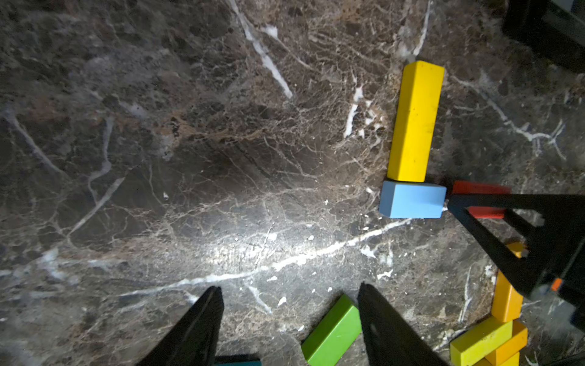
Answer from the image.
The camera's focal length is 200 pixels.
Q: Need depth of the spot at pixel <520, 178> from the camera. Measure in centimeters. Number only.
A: 24.0
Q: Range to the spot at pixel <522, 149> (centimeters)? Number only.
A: 23.3
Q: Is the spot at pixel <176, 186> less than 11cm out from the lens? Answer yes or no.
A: No
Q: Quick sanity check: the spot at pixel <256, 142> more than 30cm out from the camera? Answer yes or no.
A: No
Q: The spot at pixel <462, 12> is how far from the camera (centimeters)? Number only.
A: 18.0
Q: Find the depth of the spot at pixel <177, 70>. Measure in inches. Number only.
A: 5.0
